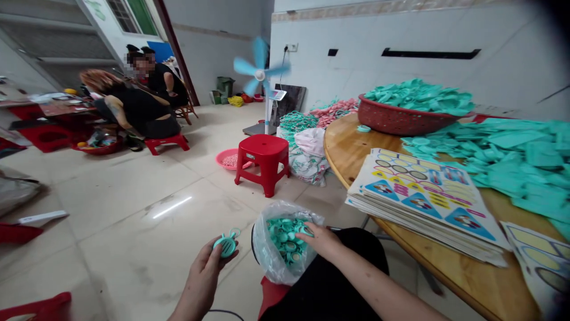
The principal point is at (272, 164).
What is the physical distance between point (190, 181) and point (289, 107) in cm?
169.3

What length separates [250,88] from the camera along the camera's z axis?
1104 mm

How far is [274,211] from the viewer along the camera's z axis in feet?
2.142

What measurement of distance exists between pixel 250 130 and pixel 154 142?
1.118m

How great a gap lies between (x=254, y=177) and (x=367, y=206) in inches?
30.56

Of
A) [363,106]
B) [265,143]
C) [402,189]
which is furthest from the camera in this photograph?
[265,143]

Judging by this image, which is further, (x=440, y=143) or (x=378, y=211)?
(x=440, y=143)

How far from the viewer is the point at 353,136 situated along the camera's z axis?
545mm

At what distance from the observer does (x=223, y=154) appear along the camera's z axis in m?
1.515

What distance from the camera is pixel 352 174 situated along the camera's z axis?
1.185 feet

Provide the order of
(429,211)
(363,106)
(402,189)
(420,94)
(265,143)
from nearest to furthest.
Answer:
(429,211) < (402,189) < (420,94) < (363,106) < (265,143)

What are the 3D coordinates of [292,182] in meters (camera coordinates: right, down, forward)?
(0.183, 0.221, 1.286)

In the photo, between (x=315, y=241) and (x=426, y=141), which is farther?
(x=426, y=141)

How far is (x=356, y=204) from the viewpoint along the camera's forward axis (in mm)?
277

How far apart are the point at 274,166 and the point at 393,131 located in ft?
2.058

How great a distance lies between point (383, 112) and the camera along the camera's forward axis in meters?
0.514

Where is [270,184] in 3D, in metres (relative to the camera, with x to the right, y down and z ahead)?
(-0.011, 0.190, 1.011)

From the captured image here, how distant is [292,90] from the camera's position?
1.748m

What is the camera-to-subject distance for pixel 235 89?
3.478 meters

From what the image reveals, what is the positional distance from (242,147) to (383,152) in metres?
0.715

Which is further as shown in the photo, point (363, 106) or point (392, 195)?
point (363, 106)

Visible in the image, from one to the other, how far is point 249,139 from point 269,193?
55.6 cm

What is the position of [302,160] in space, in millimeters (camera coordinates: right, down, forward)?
(259, -48, 1212)
